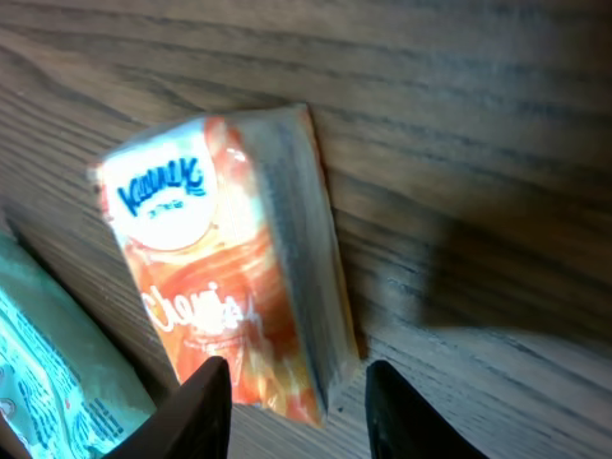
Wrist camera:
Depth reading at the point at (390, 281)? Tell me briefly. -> Somewhere near 103 mm.
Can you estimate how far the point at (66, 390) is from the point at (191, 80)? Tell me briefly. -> Roughly 135 mm in a straight line.
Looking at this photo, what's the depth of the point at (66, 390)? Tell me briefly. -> Roughly 164 mm.
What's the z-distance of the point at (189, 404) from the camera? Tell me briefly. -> Depth: 69 mm.
